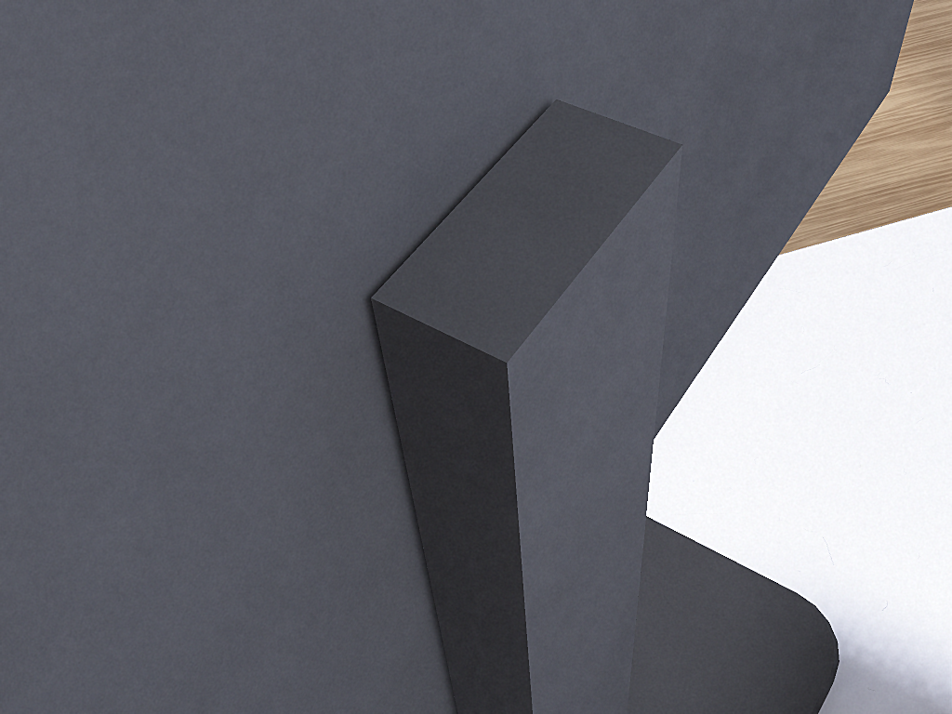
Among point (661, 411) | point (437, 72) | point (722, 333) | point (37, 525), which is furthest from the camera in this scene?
point (722, 333)

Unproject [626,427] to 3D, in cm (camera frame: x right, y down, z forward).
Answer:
(3.1, 1.5, 23.4)

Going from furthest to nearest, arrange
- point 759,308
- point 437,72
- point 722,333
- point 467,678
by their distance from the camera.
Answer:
point 759,308 > point 722,333 > point 467,678 > point 437,72

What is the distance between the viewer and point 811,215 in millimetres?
1552

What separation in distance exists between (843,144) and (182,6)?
36.9 cm

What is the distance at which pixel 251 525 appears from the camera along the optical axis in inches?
6.85

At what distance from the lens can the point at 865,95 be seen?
1.432ft

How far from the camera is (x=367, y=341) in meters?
0.182

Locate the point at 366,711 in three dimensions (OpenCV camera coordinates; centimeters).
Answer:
(-2.4, 7.9, 25.0)

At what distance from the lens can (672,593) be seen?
433mm

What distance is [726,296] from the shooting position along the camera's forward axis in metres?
0.378

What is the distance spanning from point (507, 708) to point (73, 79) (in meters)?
0.207

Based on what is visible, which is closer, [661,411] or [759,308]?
[661,411]

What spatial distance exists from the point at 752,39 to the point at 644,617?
0.228m

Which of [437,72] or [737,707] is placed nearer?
[437,72]

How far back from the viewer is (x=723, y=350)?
0.518 metres

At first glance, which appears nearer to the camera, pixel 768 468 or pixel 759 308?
pixel 768 468

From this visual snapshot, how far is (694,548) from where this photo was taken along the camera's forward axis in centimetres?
44.4

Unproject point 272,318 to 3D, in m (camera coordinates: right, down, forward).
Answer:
(-0.028, -0.005, 0.156)

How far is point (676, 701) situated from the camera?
0.406 metres

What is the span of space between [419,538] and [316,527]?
45 mm

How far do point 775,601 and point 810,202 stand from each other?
0.153 metres

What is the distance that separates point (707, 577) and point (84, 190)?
1.179 feet
